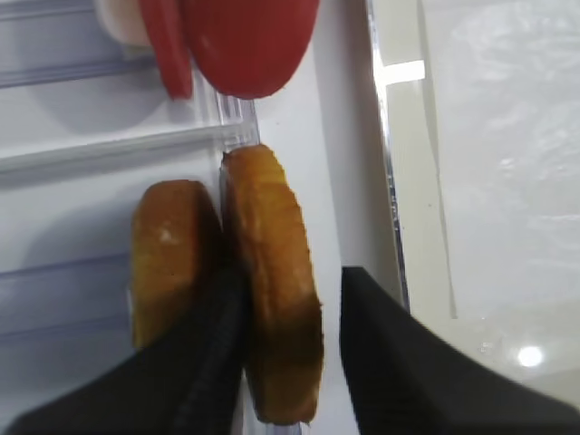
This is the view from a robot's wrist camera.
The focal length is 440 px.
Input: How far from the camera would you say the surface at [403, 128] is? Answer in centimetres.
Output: 21.7
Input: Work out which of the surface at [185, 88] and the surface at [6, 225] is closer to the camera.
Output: surface at [185, 88]
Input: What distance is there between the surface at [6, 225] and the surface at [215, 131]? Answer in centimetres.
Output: 10.2
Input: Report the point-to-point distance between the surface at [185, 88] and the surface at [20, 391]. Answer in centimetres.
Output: 16.5
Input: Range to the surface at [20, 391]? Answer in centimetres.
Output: 20.8
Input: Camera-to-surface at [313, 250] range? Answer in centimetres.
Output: 22.0
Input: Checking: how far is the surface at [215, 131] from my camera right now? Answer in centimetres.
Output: 21.0
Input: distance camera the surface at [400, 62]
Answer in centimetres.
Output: 21.4
